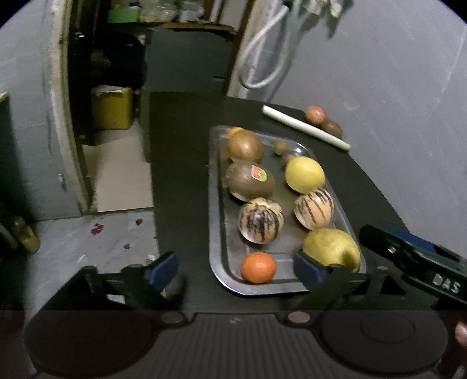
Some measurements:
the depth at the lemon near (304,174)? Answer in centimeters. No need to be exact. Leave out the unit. 30
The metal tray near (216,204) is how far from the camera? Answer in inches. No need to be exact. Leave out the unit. 10
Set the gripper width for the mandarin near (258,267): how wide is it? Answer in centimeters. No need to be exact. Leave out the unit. 3
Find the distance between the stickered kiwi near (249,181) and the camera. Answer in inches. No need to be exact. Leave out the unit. 10
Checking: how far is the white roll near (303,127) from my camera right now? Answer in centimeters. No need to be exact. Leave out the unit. 50
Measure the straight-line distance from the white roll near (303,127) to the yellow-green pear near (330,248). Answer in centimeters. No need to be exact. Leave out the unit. 38
